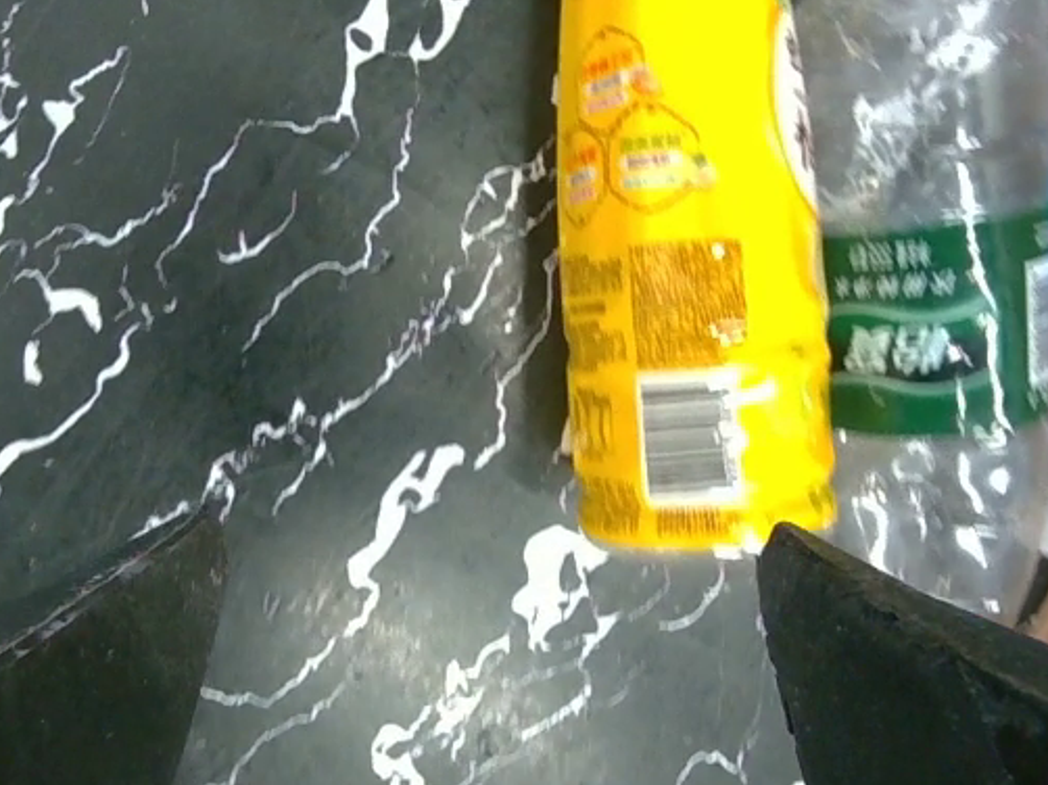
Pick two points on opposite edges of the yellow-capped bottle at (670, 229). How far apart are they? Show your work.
Physical size ≈ 5.9 cm
Endpoints: (562, 235), (814, 223)
Size in the image = sqrt((814 - 562)^2 + (235 - 223)^2) = 252 px
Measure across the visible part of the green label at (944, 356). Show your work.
Physical size ≈ 5.2 cm
Endpoints: (939, 229), (948, 435)
Size in the image = sqrt((948 - 939)^2 + (435 - 229)^2) = 206 px
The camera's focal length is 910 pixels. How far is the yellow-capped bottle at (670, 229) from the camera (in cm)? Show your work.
Depth = focal length * physical size / size in the image = 910 * 5.9 / 252 = 21.3 cm
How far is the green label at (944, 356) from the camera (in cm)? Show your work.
Depth = focal length * physical size / size in the image = 910 * 5.2 / 206 = 23.0 cm
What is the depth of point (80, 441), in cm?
25.4
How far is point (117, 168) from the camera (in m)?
0.241
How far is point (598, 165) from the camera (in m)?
0.212
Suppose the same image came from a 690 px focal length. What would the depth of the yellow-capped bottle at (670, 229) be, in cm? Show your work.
Depth = focal length * physical size / size in the image = 690 * 5.9 / 252 = 16.2 cm
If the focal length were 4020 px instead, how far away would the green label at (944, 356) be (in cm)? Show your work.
Depth = focal length * physical size / size in the image = 4020 * 5.2 / 206 = 101.5 cm
